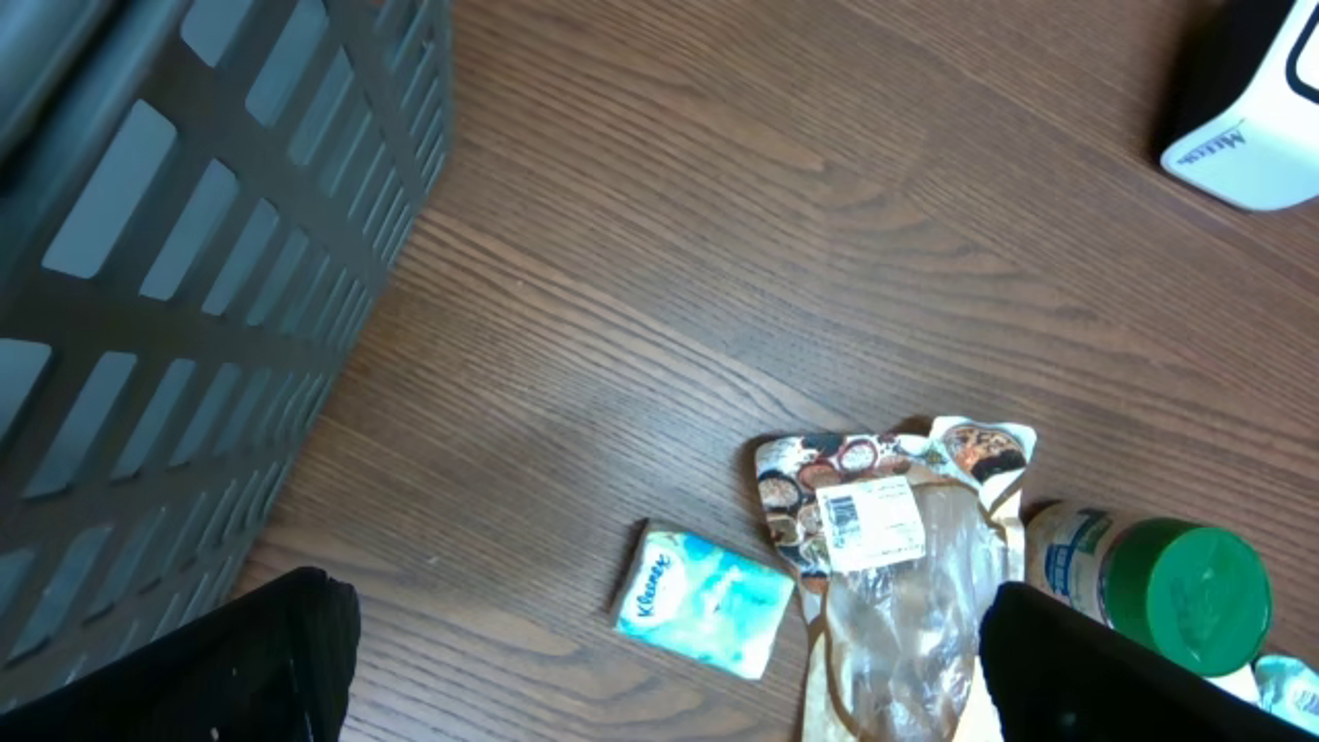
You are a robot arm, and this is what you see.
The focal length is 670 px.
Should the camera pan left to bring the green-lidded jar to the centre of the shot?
No.
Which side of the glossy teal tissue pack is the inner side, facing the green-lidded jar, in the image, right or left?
Right.
